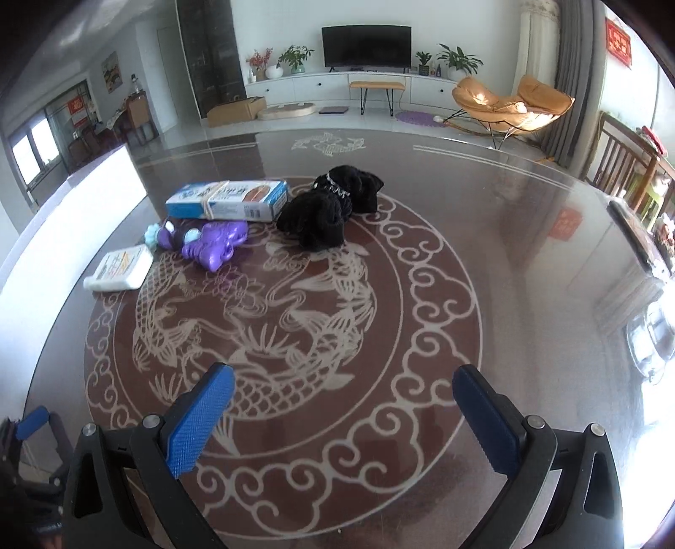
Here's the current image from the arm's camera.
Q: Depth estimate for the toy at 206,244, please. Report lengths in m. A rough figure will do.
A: ~0.19 m.
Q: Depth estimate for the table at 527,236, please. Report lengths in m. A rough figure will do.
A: ~0.21 m.
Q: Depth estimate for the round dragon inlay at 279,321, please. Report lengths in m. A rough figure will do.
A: ~0.17 m.
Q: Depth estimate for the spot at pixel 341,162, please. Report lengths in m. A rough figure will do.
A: ~0.30 m.
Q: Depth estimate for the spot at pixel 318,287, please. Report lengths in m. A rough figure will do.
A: ~0.18 m.
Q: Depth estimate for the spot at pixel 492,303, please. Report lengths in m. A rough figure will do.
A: ~0.16 m.
